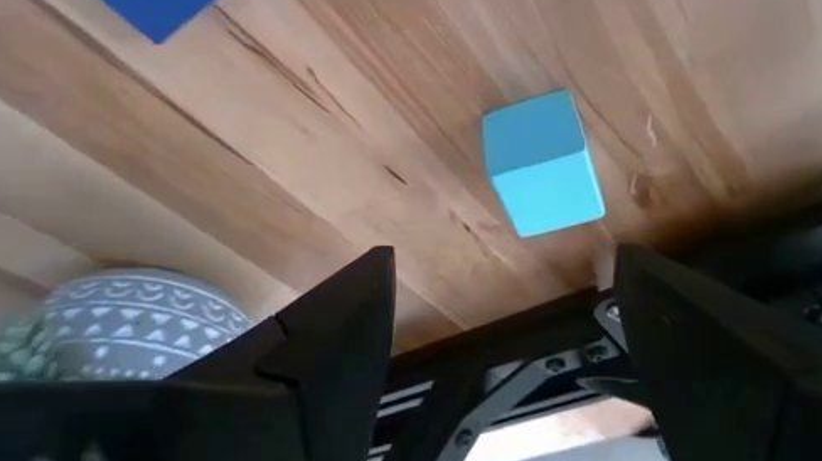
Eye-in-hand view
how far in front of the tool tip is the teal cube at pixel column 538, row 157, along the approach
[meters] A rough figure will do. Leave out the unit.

0.05

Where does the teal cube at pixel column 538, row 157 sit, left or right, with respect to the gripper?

right

